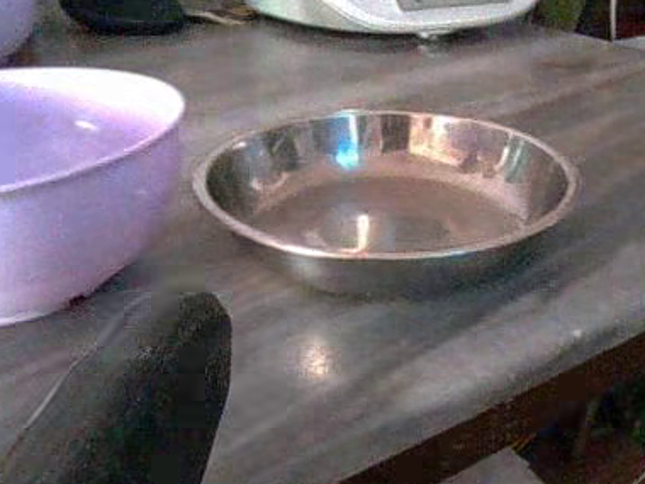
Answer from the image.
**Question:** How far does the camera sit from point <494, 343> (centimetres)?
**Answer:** About 23.5 centimetres from the camera.

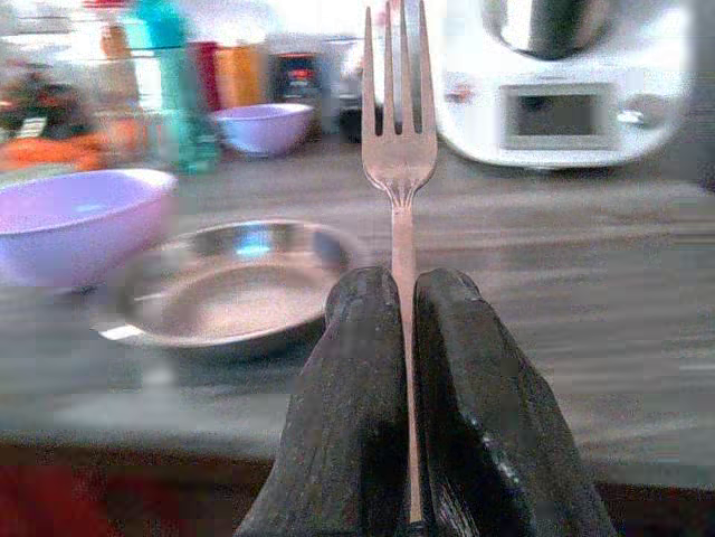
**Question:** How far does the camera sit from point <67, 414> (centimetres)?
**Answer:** About 22.3 centimetres from the camera.

